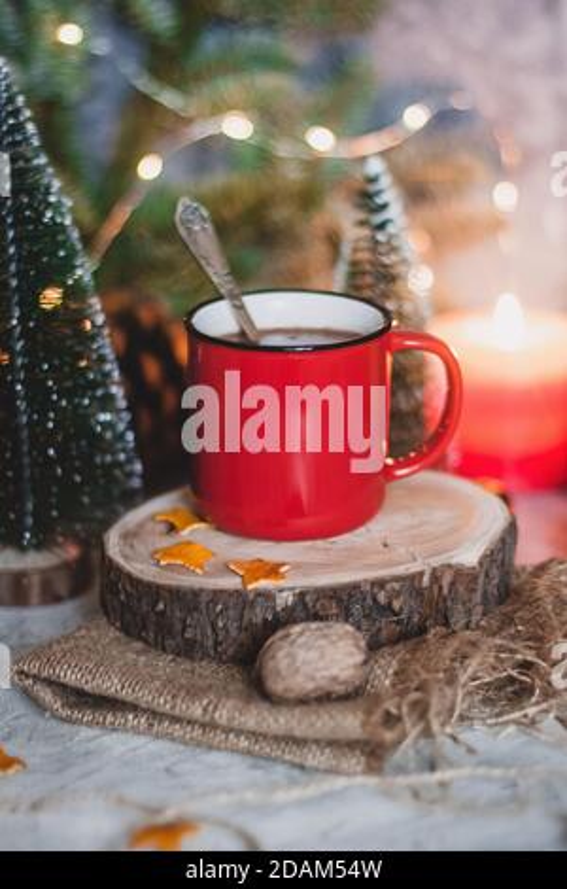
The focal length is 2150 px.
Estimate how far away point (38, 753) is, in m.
0.84
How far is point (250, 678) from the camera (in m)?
0.85
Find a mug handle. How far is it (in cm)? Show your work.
Pixel: (448, 407)
Edge pixels: (424, 468), (435, 337)
Size in the image = √((435 − 424)² + (468 − 337)²) = 131 px
Physical size ≈ 5.6 cm
Distance from the camera = focal length × physical size / size in the image = 2150 × 5.6 / 131 = 91.9 cm
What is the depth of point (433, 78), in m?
1.22
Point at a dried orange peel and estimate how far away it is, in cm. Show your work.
Pixel: (163, 836)
Edge pixels: (129, 842), (199, 829)
Size in the image = √((199 − 129)² + (842 − 829)²) = 71 px
Physical size ≈ 2.6 cm
Distance from the camera = focal length × physical size / size in the image = 2150 × 2.6 / 71 = 78.7 cm
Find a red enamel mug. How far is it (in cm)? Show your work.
Pixel: (299, 415)
Edge pixels: (197, 500), (409, 331)
Size in the image = √((409 − 197)² + (500 − 331)²) = 271 px
Physical size ≈ 11.1 cm
Distance from the camera = focal length × physical size / size in the image = 2150 × 11.1 / 271 = 88.1 cm
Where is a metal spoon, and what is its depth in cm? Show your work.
Pixel: (212, 260)
Edge pixels: (182, 197), (256, 341)
Size in the image = √((256 − 182)² + (341 − 197)²) = 162 px
Physical size ≈ 6.7 cm
Distance from the camera = focal length × physical size / size in the image = 2150 × 6.7 / 162 = 88.9 cm
